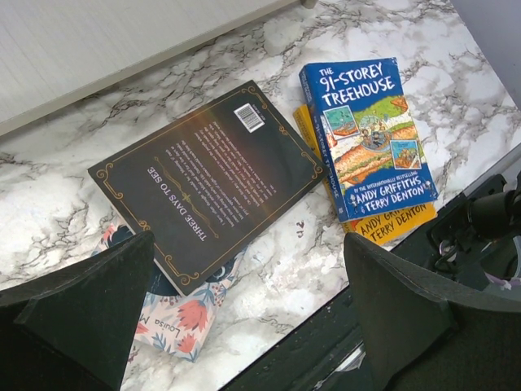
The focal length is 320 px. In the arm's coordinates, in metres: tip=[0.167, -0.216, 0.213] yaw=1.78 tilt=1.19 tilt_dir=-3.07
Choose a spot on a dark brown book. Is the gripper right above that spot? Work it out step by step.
Dark brown book: at (207, 182)
Going straight down, the gripper lands at: (198, 267)
Offset right in the picture ≈ 0.003 m
Offset up in the picture ≈ 0.083 m
Picture right, in the arm's axes = (cos(yaw), sin(yaw)) = (cos(1.78), sin(1.78)) = (-0.208, 0.978)
Picture up, in the arm's axes = (-sin(yaw), cos(yaw)) = (-0.978, -0.208)
Move = offset right × picture right + offset up × picture up = 0.003 × (-0.208, 0.978) + 0.083 × (-0.978, -0.208) = (-0.082, -0.014) m
Goal = tip + move = (0.167, -0.216) + (-0.082, -0.014) = (0.085, -0.230) m
Distance to move = √((-0.082)² + (-0.014)²) = 0.083 m
Lined up (within 0.02 m)? 0.083 ≥ 0.02, so no
